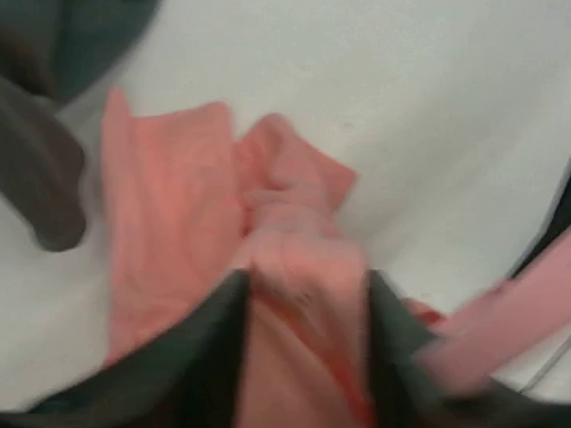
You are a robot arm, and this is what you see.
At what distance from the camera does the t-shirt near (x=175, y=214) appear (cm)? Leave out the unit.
47.6

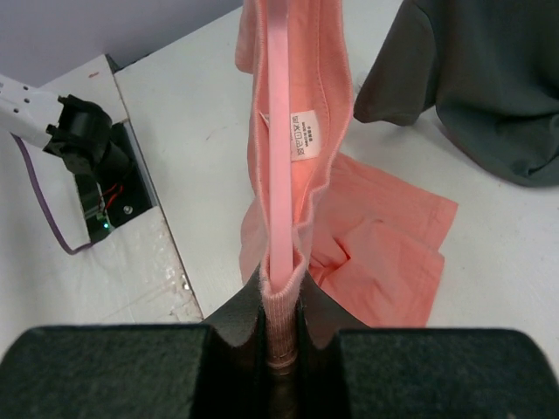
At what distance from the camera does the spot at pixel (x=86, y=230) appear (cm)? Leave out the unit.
55.7

